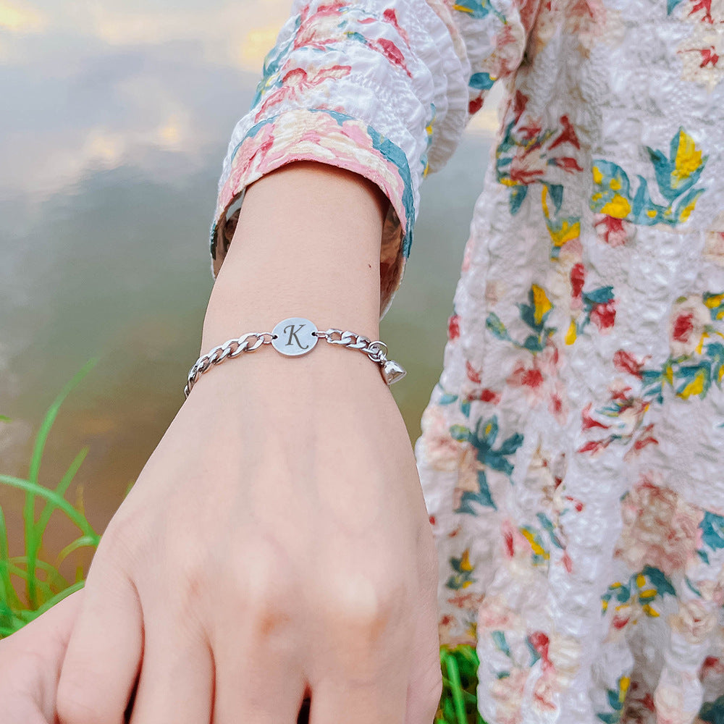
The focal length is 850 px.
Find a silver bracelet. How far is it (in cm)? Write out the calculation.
Position in the image: (297, 345)
Edge pixels: (197, 360), (386, 345)
Size in the image = √((386 - 197)² + (360 - 345)²) = 190 px
True size ≈ 5.6 cm
Distance = focal length · true size / size in the image = 850 · 5.6 / 190 = 25.1 cm
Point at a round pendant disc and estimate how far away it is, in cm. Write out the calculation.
Position in the image: (294, 337)
Edge pixels: (271, 341), (316, 330)
Size in the image = √((316 - 271)² + (341 - 330)²) = 46 px
True size ≈ 1.4 cm
Distance = focal length · true size / size in the image = 850 · 1.4 / 46 = 25.9 cm
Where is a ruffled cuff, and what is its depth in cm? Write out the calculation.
Position in the image: (332, 151)
Edge pixels: (235, 148), (413, 206)
Size in the image = √((413 - 235)² + (206 - 148)²) = 187 px
True size ≈ 6.2 cm
Distance = focal length · true size / size in the image = 850 · 6.2 / 187 = 28.2 cm
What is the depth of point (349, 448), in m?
0.237
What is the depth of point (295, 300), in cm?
25.4
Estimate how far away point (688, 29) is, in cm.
33.4
